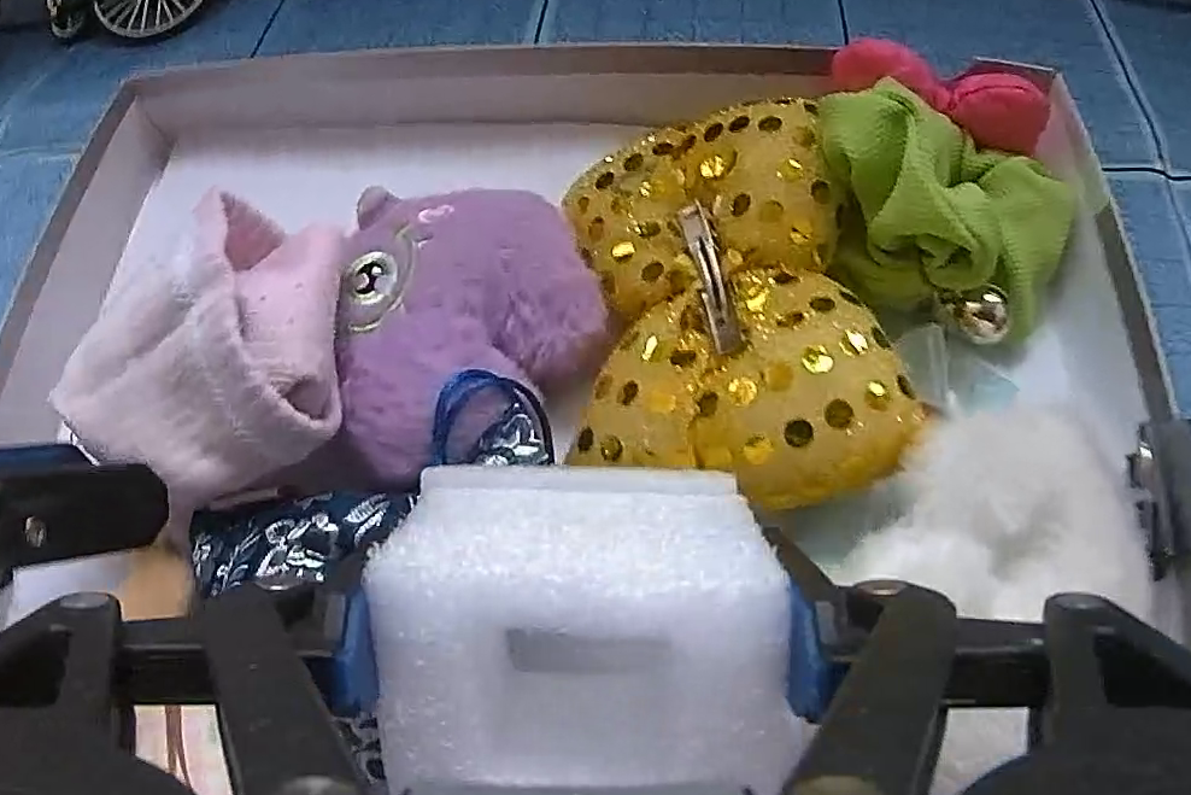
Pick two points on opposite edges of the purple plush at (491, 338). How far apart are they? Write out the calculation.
Physical size ≈ 6.2 cm
Endpoints: (338, 336), (607, 341)
Size in the image = √((607 − 338)² + (341 − 336)²) = 269 px
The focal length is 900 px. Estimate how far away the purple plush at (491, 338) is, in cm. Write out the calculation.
Distance from the camera = focal length × physical size ÷ size in the image = 900 × 6.2 ÷ 269 = 20.7 cm
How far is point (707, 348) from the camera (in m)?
0.195
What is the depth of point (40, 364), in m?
0.227
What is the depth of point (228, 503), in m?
0.187
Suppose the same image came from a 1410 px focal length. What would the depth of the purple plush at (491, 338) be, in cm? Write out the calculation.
Distance from the camera = focal length × physical size ÷ size in the image = 1410 × 6.2 ÷ 269 = 32.5 cm
